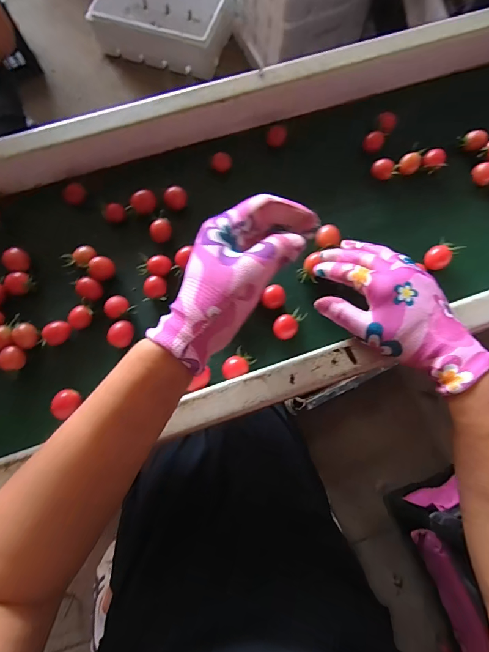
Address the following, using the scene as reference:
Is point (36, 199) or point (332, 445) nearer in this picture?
point (36, 199)

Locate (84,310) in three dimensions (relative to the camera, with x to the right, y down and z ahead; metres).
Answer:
(-0.175, -0.017, 0.386)

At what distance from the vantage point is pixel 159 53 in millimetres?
1132

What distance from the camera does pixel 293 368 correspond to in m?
0.33

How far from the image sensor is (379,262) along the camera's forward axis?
327mm

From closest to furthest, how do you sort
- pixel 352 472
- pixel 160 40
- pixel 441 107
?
pixel 441 107
pixel 352 472
pixel 160 40

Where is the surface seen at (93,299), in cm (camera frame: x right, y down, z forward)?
(-16.6, -2.9, 39.0)

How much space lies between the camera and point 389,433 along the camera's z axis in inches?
33.74

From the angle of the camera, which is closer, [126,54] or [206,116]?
[206,116]

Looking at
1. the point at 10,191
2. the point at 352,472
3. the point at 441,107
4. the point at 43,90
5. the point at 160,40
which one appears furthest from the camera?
the point at 43,90

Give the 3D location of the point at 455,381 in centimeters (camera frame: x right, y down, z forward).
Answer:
(16.9, 4.5, 28.2)

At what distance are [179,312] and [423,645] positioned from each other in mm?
926

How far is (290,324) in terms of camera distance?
0.38 m

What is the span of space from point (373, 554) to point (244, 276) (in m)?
0.89

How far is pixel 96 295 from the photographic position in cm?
39.3

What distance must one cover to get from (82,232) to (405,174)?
15.76 inches

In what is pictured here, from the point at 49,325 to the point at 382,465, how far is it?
0.79m

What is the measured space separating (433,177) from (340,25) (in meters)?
0.78

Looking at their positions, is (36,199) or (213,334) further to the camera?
(36,199)

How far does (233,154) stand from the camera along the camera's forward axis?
0.45 m

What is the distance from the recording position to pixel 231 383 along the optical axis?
33.0cm

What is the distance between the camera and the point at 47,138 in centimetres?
39.2

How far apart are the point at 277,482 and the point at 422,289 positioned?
0.34 metres
